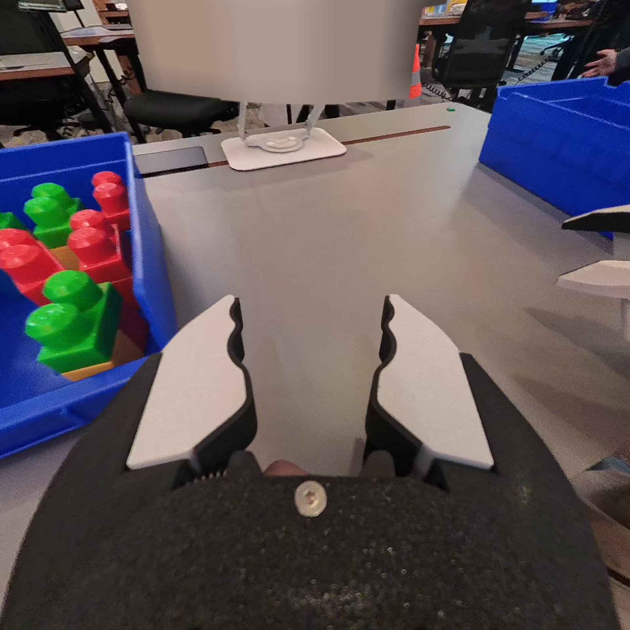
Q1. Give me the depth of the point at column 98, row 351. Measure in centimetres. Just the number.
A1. 17.1

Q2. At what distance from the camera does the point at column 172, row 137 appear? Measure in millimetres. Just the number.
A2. 2608

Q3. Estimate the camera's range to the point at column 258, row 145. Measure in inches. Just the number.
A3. 20.5

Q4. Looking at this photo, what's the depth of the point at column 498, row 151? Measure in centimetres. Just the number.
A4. 43.5

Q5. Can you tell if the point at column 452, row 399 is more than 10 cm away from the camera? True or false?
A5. false

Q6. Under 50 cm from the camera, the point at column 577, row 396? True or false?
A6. true

